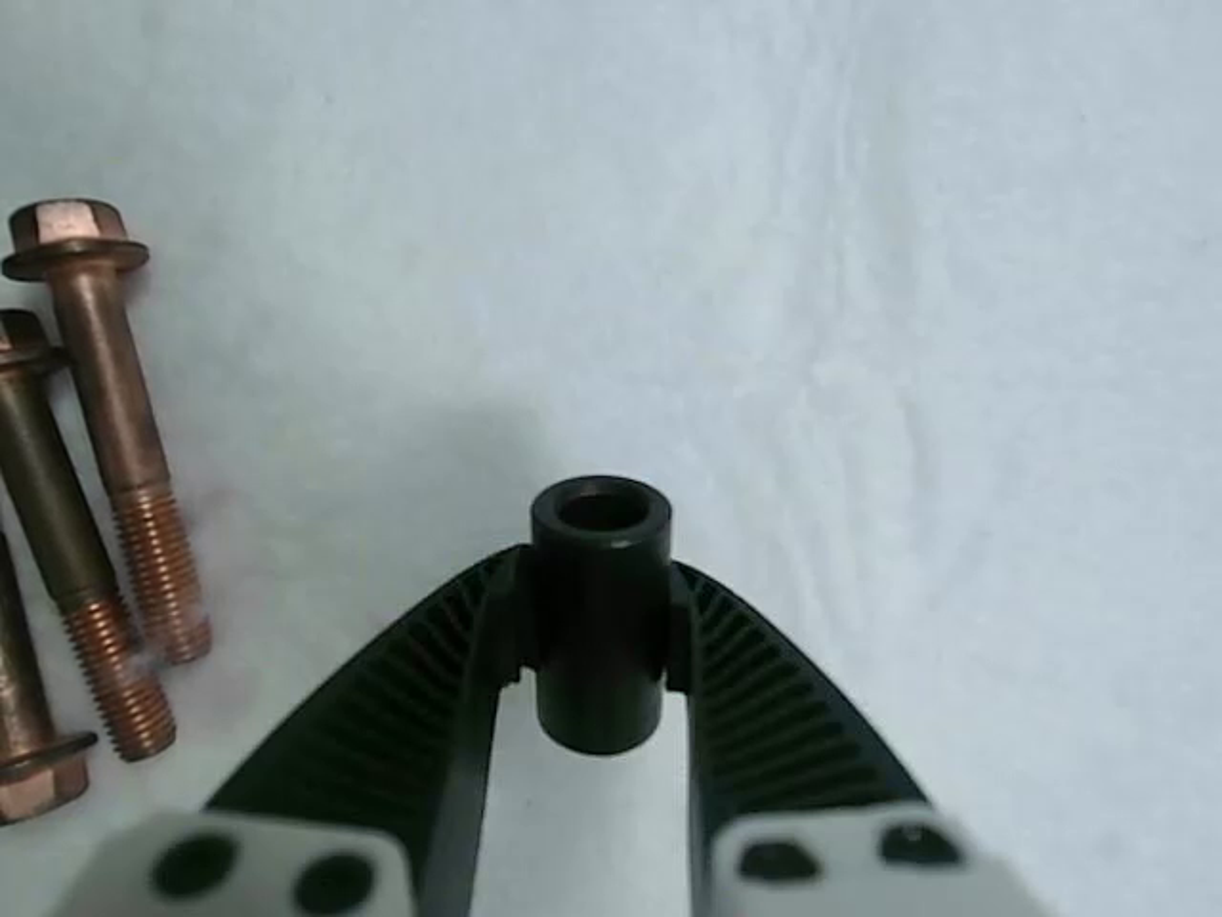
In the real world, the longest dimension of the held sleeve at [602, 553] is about 4.3 centimeters.
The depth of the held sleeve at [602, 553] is 11.6 centimeters.
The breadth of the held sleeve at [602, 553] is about 2.0 centimeters.
